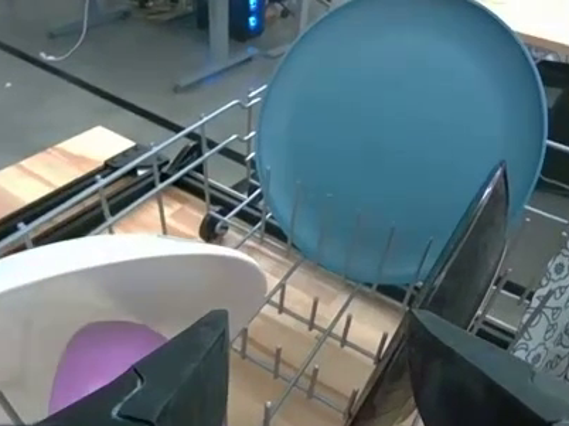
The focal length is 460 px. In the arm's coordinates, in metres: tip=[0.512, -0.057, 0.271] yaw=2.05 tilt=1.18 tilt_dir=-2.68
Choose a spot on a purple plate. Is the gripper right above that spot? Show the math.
Purple plate: at (109, 360)
Spot straight below the gripper: below the image
Gap right in the image ~ -0.077 m
Gap up in the image ~ 0.032 m
Image right, in the arm's axes = (cos(yaw), sin(yaw)) = (cos(2.05), sin(2.05)) = (-0.461, 0.887)
Image up, in the arm's axes = (-sin(yaw), cos(yaw)) = (-0.887, -0.461)
Move = gap right * image right + gap up * image up = -0.077 * (-0.461, 0.887) + 0.032 * (-0.887, -0.461) = (0.007, -0.083) m
New position = tip + move = (0.512, -0.057) + (0.007, -0.083) = (0.519, -0.140) m
Distance to move = sqrt(0.007**2 + (-0.083)**2) = 0.083 m
Lined up (within 0.02 m)? 0.083 >= 0.02, so no
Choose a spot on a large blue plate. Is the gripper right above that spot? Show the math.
Large blue plate: at (398, 135)
Spot straight below the gripper: below the image
Gap right in the image ~ 0.093 m
Gap up in the image ~ 0.316 m
Image right, in the arm's axes = (cos(yaw), sin(yaw)) = (cos(2.05), sin(2.05)) = (-0.461, 0.887)
Image up, in the arm's axes = (-sin(yaw), cos(yaw)) = (-0.887, -0.461)
Move = gap right * image right + gap up * image up = 0.093 * (-0.461, 0.887) + 0.316 * (-0.887, -0.461) = (-0.323, -0.063) m
New position = tip + move = (0.512, -0.057) + (-0.323, -0.063) = (0.189, -0.120) m
Distance to move = sqrt((-0.323)**2 + (-0.063)**2) = 0.329 m
Lined up (within 0.02 m)? 0.329 >= 0.02, so no
